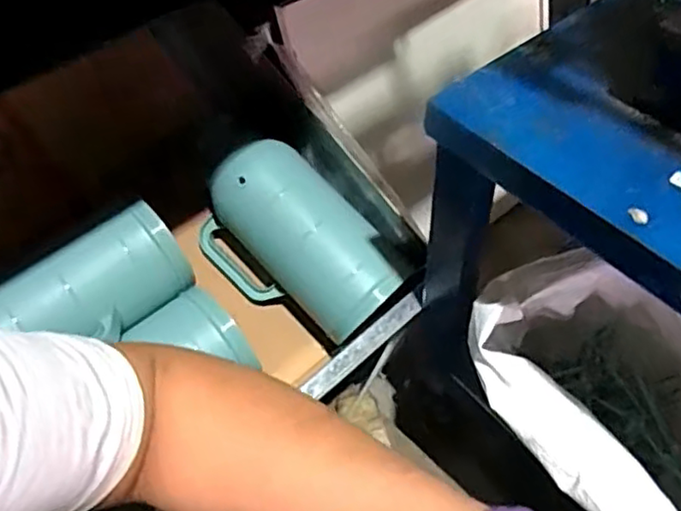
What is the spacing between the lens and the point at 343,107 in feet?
3.393

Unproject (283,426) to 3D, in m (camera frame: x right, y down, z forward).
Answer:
(-0.029, 0.087, 0.340)

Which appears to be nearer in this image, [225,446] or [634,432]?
[225,446]

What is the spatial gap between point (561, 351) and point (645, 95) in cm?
49.3

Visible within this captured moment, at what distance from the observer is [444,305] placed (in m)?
0.870

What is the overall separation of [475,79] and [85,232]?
0.495m

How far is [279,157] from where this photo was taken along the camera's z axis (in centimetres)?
93.1

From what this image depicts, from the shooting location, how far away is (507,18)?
3.773 ft

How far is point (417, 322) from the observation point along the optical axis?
2.946 feet

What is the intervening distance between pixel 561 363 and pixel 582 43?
0.498m

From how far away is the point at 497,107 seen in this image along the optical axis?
0.610 metres

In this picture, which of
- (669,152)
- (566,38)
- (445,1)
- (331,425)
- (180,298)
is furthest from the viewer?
(445,1)

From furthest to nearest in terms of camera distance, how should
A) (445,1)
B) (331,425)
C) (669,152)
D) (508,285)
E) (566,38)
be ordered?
(445,1), (508,285), (566,38), (669,152), (331,425)

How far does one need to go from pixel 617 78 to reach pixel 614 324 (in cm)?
44.7

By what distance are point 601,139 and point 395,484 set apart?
0.390m

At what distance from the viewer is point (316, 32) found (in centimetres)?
98.3

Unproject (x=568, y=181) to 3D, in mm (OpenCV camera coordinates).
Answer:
(186, -60, 535)

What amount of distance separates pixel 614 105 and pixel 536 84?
75 millimetres

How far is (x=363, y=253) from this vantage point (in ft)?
2.983

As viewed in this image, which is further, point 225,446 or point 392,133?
point 392,133

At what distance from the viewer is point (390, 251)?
1.077m

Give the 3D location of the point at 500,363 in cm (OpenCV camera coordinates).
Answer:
(17.4, 11.8, 71.5)

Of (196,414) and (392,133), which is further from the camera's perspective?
(392,133)
